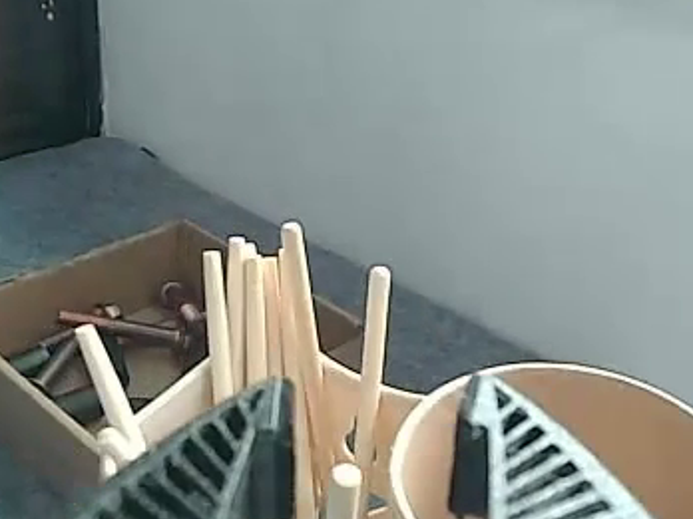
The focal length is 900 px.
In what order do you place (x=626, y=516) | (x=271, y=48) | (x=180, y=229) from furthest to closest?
(x=271, y=48) → (x=180, y=229) → (x=626, y=516)

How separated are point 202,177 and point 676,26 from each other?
1.280 ft

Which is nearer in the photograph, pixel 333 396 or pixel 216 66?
pixel 333 396

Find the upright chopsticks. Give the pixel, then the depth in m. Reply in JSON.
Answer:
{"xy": [273, 323], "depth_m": 0.250}

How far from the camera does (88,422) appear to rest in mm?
445

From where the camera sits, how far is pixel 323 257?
61.5cm

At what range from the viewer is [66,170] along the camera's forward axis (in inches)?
27.65

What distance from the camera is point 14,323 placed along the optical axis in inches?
18.64

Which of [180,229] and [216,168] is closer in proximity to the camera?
[180,229]

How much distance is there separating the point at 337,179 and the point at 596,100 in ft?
0.649

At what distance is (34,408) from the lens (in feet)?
1.292

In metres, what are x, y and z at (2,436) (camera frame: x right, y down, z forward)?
(-0.165, 0.085, 0.435)

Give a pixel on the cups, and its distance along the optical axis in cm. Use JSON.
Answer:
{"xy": [674, 480], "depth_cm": 20.4}

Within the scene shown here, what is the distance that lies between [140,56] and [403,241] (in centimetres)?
27.1

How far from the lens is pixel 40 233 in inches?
24.22

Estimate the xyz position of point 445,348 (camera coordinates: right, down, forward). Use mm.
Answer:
(59, 53, 535)

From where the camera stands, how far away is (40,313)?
484 mm

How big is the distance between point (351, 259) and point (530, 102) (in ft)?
0.608

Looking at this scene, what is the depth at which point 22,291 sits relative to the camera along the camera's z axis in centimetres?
47.1
